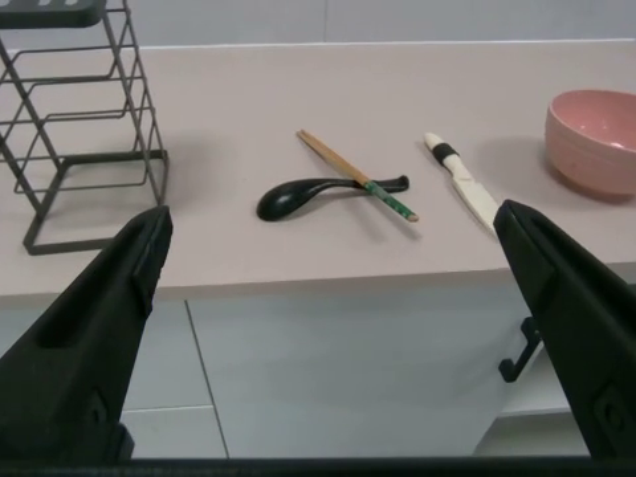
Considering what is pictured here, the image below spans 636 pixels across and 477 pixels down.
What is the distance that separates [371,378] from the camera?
50.9 centimetres

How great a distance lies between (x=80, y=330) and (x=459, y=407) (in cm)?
59.4

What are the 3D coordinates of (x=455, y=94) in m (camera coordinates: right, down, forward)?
(0.208, -0.219, 0.670)

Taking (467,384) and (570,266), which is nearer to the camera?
(570,266)

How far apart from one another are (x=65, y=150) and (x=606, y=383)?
57.7 cm

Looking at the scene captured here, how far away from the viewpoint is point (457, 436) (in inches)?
25.93

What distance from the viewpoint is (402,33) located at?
0.841m

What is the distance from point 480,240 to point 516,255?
1.012ft

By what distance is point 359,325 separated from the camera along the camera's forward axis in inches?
17.08

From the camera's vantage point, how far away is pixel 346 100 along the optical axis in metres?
0.650

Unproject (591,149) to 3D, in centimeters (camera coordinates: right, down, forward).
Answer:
(26.3, -8.6, 42.5)

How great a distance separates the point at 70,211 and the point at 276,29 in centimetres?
55.2

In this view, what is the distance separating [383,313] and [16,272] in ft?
1.096

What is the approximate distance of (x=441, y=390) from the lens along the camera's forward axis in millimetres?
547

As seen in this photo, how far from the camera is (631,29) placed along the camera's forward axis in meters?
0.884

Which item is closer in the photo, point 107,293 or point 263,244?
point 107,293

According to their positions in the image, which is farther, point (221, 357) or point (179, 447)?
point (179, 447)

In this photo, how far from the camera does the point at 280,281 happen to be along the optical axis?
0.369 metres

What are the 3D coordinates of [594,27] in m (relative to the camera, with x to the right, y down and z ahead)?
(0.543, -0.416, 0.871)

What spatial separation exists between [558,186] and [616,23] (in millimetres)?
617

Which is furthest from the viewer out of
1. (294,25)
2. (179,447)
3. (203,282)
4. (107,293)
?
(294,25)

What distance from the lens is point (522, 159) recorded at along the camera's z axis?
52.9cm

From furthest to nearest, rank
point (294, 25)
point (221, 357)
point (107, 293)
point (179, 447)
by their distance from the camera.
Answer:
point (294, 25), point (179, 447), point (221, 357), point (107, 293)
